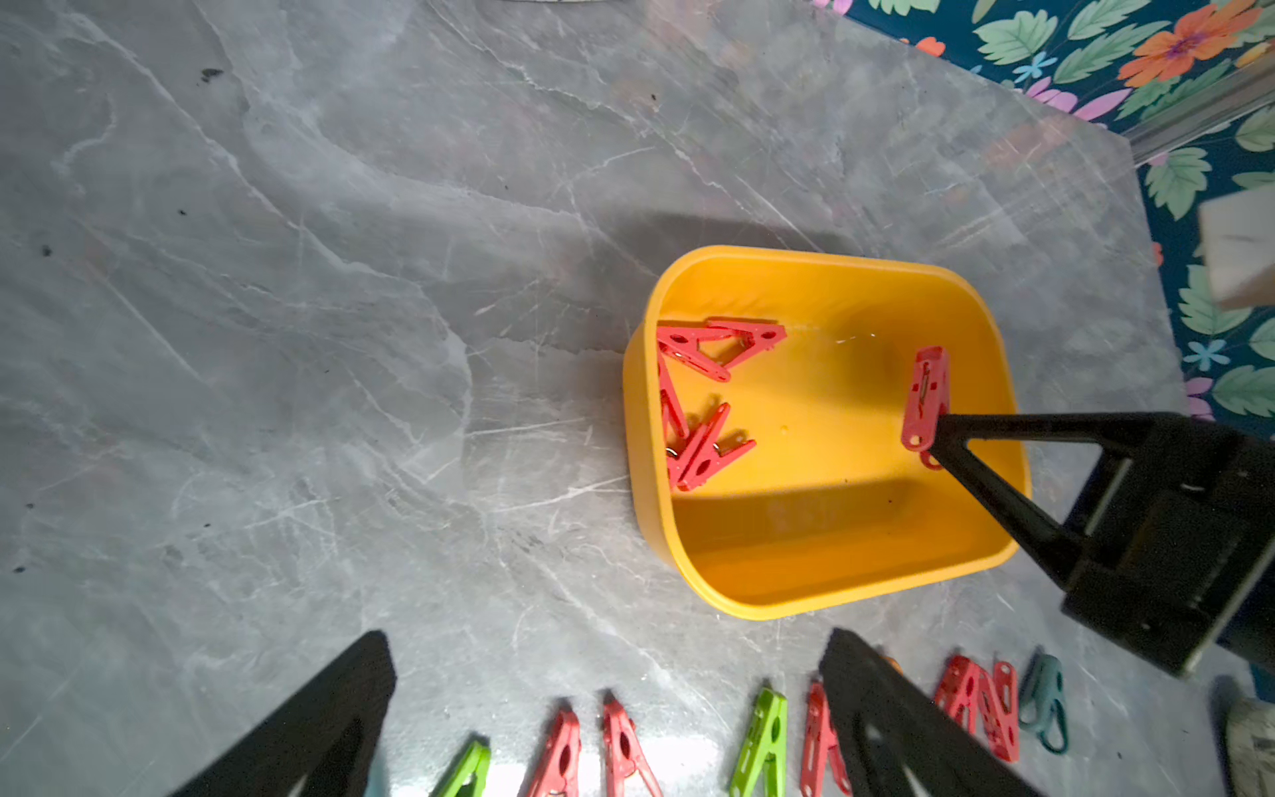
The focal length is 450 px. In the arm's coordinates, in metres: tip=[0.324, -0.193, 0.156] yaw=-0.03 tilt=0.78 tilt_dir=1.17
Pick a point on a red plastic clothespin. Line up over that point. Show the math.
Red plastic clothespin: at (932, 394)
Spot straight below the gripper: (522, 576)
Gap right in the image ~ 0.156 m
Gap up in the image ~ 0.075 m
Image right, in the arm's axes = (cos(yaw), sin(yaw)) = (cos(-0.03), sin(-0.03)) = (1.000, -0.030)
Image up, in the arm's axes = (-sin(yaw), cos(yaw)) = (0.030, 1.000)
Move = gap right * image right + gap up * image up = 0.156 * (1.000, -0.030) + 0.075 * (0.030, 1.000) = (0.158, 0.070) m
Target = tip + move = (0.324, -0.193) + (0.158, 0.070) = (0.482, -0.123) m
Distance to move = sqrt(0.158**2 + 0.070**2) = 0.173 m
Lined up before the move (within 0.02 m)? 0.173 >= 0.02, so no
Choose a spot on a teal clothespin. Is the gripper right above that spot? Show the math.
Teal clothespin: at (1042, 687)
Spot straight below the gripper: (522, 576)
Gap right in the image ~ 0.374 m
Gap up in the image ~ -0.085 m
Image right, in the arm's axes = (cos(yaw), sin(yaw)) = (cos(-0.03), sin(-0.03)) = (1.000, -0.030)
Image up, in the arm's axes = (-sin(yaw), cos(yaw)) = (0.030, 1.000)
Move = gap right * image right + gap up * image up = 0.374 * (1.000, -0.030) + (-0.085) * (0.030, 1.000) = (0.371, -0.096) m
Target = tip + move = (0.324, -0.193) + (0.371, -0.096) = (0.695, -0.289) m
Distance to move = sqrt(0.371**2 + (-0.096)**2) = 0.383 m
Lined up (within 0.02 m)? 0.383 >= 0.02, so no
